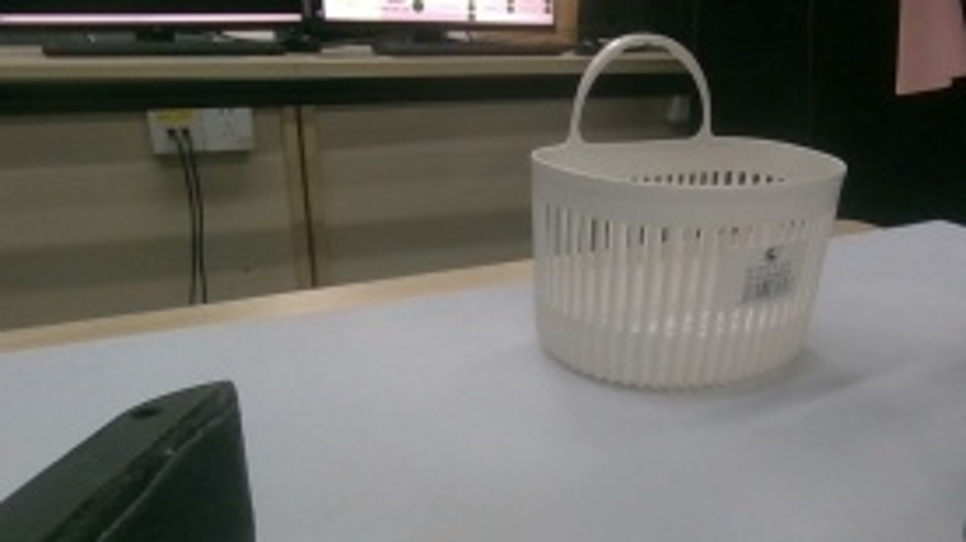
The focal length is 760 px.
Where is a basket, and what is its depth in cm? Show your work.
Location: (687, 257)
Edge pixels: (533, 183), (825, 256)
Apparent size = √((825 − 533)² + (256 − 183)²) = 301 px
Physical size ≈ 14.5 cm
Distance from the camera = focal length × physical size / apparent size = 760 × 14.5 / 301 = 36.6 cm
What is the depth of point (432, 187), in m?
1.615
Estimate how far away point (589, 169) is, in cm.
41.2
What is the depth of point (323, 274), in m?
1.586
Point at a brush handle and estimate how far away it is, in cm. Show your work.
Location: (932, 19)
Edge pixels: (901, 17), (964, 17)
Apparent size = 964 − 901 = 63 px
Physical size ≈ 2.5 cm
Distance from the camera = focal length × physical size / apparent size = 760 × 2.5 / 63 = 30.2 cm
